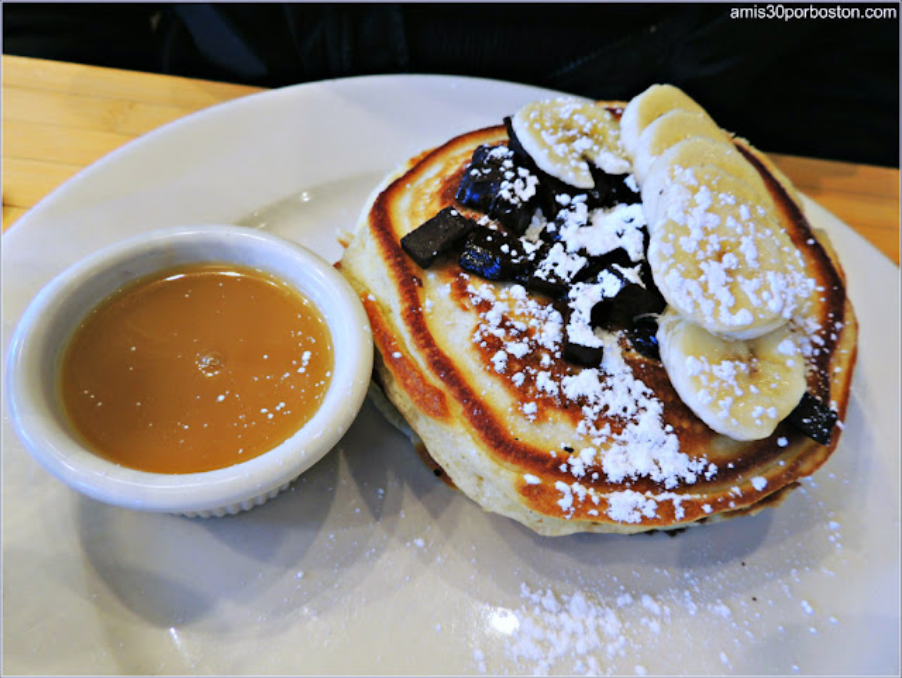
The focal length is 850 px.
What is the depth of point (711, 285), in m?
0.202
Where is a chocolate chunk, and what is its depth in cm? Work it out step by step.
Position in the image: (437, 236)
Edges: (408, 254), (467, 217)
Apparent size = √((467 - 408)² + (254 - 217)²) = 70 px
Actual size ≈ 1.8 cm
Distance from the camera = focal length × actual size / apparent size = 850 × 1.8 / 70 = 21.9 cm
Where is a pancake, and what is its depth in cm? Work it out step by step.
Position in the image: (558, 402)
Edges: (338, 267), (820, 461)
Apparent size = √((820 - 338)² + (461 - 267)²) = 520 px
Actual size ≈ 12.6 cm
Distance from the camera = focal length × actual size / apparent size = 850 × 12.6 / 520 = 20.6 cm
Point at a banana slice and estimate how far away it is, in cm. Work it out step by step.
Position in the image: (725, 257)
Edges: (674, 185), (774, 327)
Apparent size = √((774 - 674)² + (327 - 185)²) = 174 px
Actual size ≈ 4.2 cm
Distance from the camera = focal length × actual size / apparent size = 850 × 4.2 / 174 = 20.5 cm
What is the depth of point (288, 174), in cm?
27.7
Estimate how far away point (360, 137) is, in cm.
29.0
